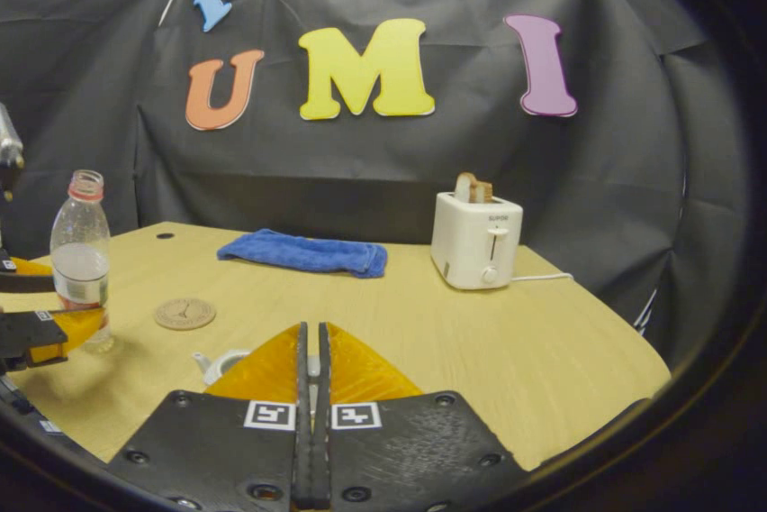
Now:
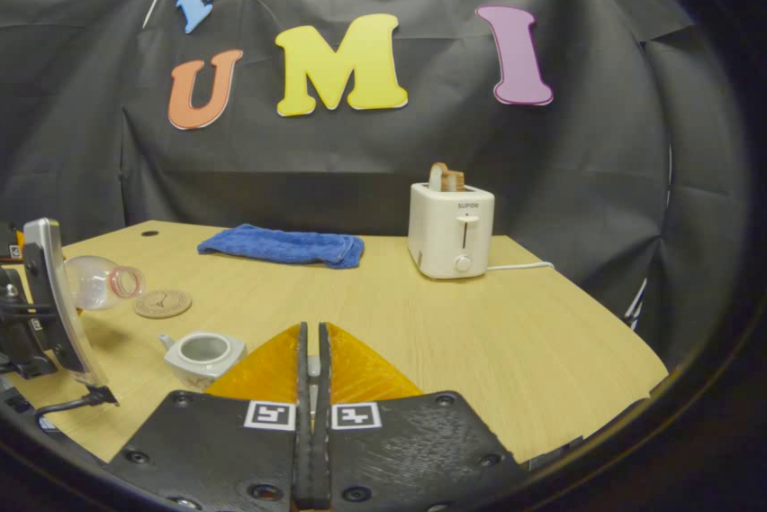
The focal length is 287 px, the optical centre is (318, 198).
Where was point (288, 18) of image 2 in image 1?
[312, 19]
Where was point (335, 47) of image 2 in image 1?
[361, 51]
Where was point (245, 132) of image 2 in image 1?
[266, 134]
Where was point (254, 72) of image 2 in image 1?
[276, 74]
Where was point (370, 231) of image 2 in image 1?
[392, 239]
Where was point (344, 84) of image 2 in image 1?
[370, 89]
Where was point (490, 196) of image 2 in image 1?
[518, 209]
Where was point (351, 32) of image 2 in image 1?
[377, 35]
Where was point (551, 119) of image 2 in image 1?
[572, 130]
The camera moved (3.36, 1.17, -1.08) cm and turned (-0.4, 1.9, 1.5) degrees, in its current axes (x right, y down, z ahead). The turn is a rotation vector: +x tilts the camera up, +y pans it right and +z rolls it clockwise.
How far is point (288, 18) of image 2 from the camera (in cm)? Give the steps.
In image 1: (312, 19)
Lens distortion: too large to triangulate
Estimated depth: about 74.2 cm
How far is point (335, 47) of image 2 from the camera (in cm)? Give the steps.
In image 1: (361, 51)
Lens distortion: too large to triangulate
Estimated depth: about 68.9 cm
